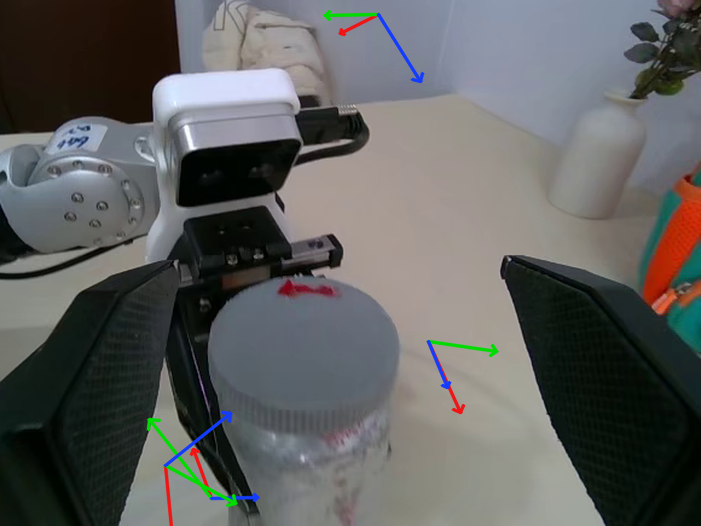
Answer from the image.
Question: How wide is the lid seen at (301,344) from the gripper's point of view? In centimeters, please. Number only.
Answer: 4.6

